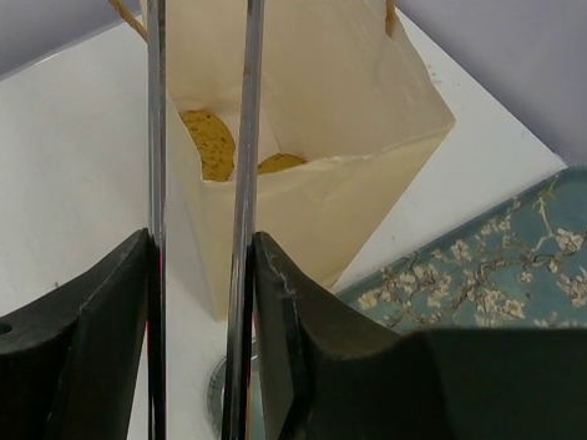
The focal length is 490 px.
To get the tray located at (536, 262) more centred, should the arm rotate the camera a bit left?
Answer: no
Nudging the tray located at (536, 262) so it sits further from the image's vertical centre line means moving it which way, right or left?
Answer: right
